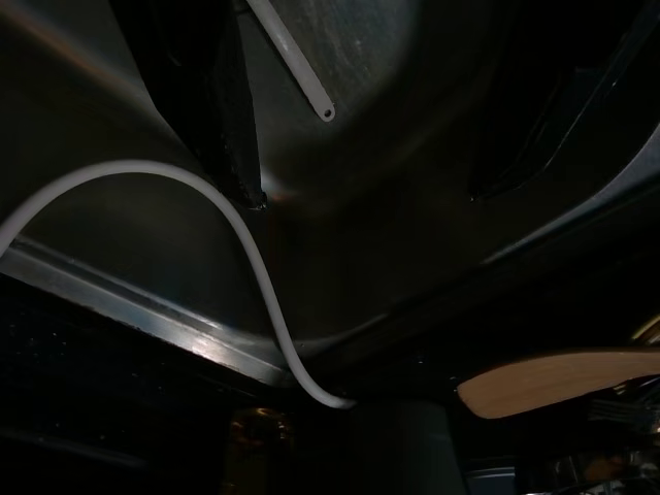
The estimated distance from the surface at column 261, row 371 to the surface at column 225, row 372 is 31 millimeters.
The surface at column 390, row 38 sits 360 millimeters from the camera.
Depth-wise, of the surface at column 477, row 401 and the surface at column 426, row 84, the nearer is the surface at column 477, row 401.
